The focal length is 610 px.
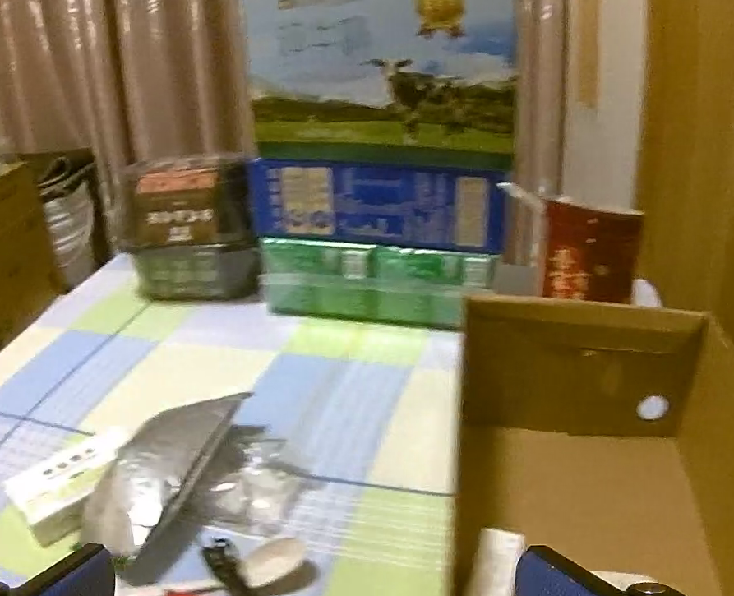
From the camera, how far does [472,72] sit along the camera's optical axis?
1.788ft

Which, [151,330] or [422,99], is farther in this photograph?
[151,330]

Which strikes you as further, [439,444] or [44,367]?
[44,367]

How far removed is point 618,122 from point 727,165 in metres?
0.194

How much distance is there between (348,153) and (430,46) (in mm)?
140

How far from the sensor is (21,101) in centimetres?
171.7

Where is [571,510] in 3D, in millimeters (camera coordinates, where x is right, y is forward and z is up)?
(157, 429, -154)

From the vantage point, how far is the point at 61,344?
67.0 centimetres

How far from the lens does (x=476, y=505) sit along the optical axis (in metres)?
0.435

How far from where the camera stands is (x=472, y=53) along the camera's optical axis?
1.758 ft

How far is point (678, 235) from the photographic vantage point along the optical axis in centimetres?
76.1

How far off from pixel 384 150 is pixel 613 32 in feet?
1.703

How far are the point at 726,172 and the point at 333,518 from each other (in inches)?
26.01

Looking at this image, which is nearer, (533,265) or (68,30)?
(533,265)

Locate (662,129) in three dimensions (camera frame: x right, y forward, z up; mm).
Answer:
(376, 707, 227)

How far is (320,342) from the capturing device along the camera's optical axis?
65.7 centimetres

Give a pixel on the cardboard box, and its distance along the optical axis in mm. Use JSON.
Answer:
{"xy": [630, 361], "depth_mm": 473}

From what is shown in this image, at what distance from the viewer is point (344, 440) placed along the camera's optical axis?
516 mm
